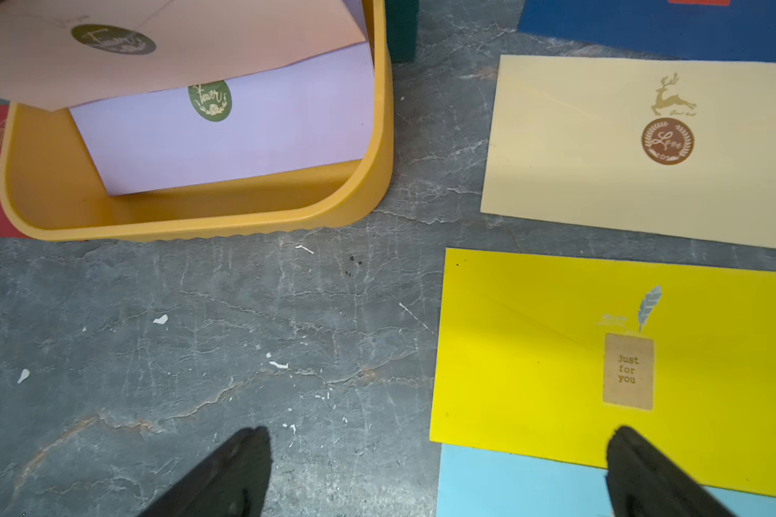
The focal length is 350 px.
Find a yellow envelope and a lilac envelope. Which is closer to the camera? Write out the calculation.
Yellow envelope: at (728, 152), depth: about 21.7 cm
Lilac envelope: at (283, 119), depth: about 23.9 cm
Depths: 21.7 < 23.9
Closer to the camera: yellow envelope
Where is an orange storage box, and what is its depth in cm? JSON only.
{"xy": [59, 204], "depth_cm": 23.6}
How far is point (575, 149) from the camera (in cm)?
23.2
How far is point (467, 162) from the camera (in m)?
0.242
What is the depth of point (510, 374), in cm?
21.3
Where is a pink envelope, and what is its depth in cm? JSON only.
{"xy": [132, 12], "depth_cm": 17.5}
